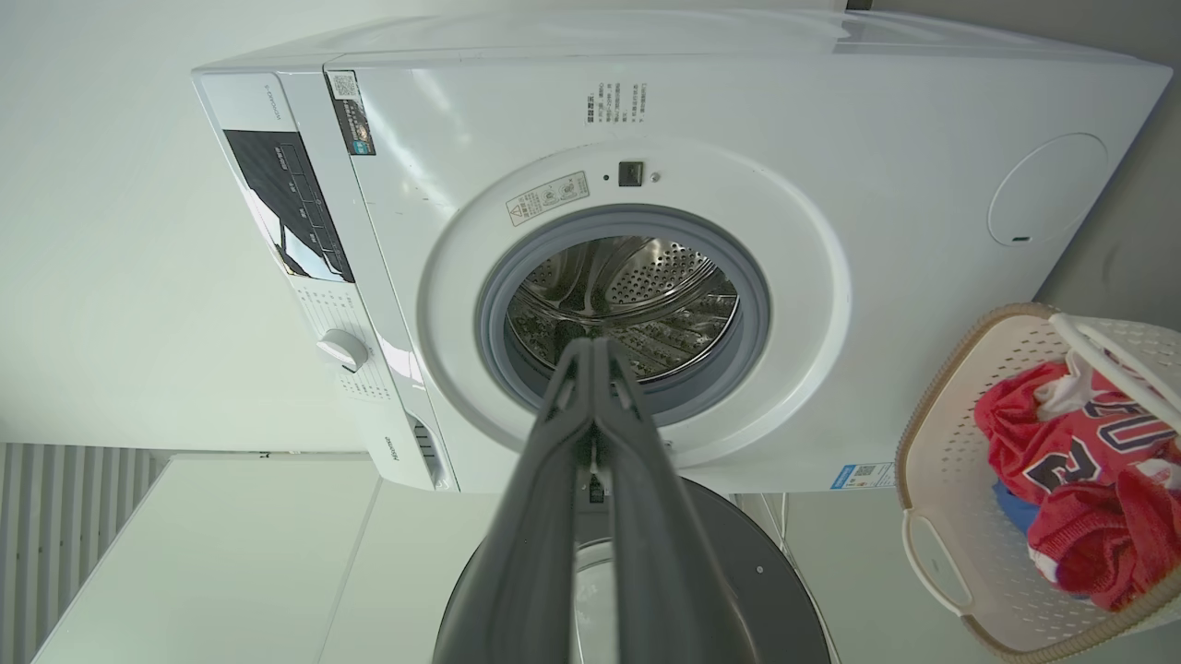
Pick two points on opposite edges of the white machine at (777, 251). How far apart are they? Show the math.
Real size: about 81.5 cm
Edges: (274, 251), (1061, 251)
Apparent size = 1061 - 274 = 787 px
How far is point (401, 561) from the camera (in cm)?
125.3
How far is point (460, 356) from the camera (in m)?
0.561
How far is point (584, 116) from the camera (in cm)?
36.9
